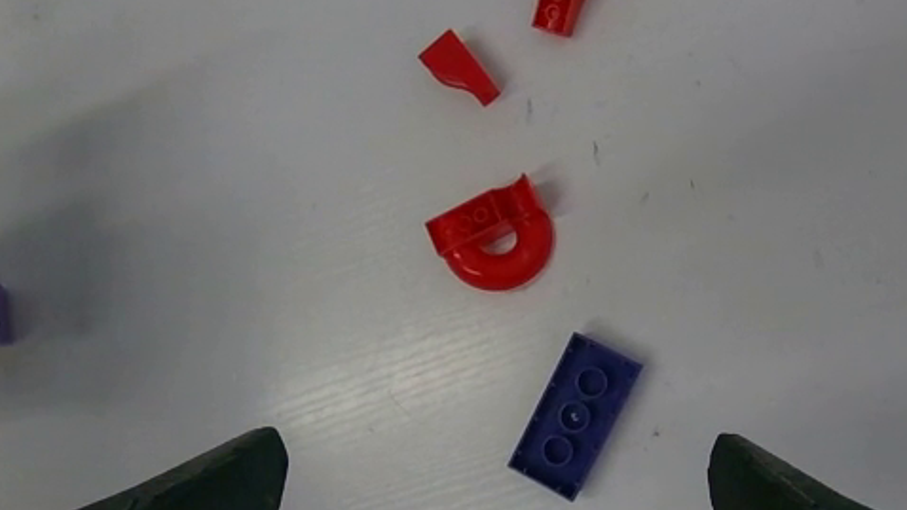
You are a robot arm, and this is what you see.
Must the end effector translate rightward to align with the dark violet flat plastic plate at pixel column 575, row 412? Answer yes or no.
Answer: Yes
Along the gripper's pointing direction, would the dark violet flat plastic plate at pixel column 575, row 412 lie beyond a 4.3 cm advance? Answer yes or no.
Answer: Yes
